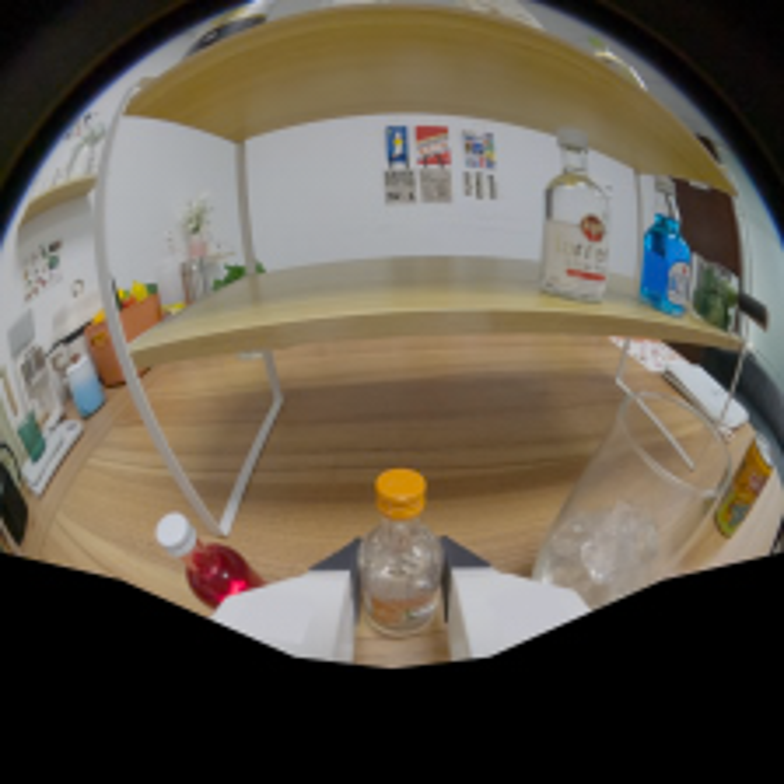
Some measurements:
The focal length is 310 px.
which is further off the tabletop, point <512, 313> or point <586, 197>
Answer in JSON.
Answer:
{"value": "point <586, 197>"}
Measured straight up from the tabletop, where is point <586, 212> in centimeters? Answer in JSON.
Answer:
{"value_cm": 20.7}
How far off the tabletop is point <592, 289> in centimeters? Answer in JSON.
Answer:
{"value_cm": 16.8}
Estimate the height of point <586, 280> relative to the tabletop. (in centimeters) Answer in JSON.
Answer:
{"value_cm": 17.3}
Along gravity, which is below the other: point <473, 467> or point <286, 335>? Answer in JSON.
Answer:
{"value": "point <473, 467>"}
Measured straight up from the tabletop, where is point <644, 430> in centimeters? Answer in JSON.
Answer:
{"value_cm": 12.1}
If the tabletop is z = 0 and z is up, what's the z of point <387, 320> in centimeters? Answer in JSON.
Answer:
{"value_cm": 15.7}
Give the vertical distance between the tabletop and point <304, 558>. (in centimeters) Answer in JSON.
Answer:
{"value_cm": 0.0}
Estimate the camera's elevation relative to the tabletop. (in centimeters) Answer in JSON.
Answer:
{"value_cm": 19.4}
